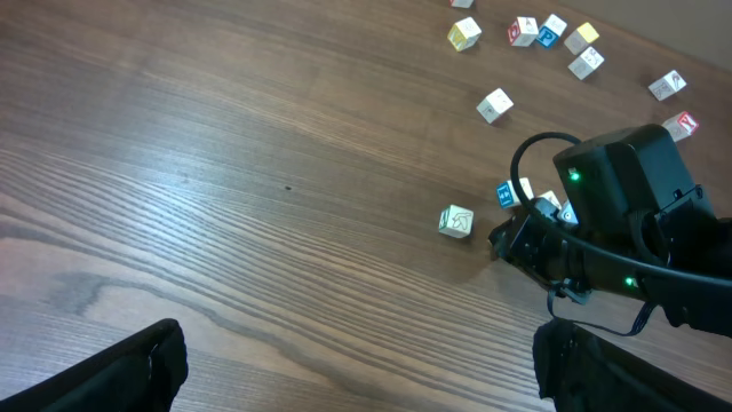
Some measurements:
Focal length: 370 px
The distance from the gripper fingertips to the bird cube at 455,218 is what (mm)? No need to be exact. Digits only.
361

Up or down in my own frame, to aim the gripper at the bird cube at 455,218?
down

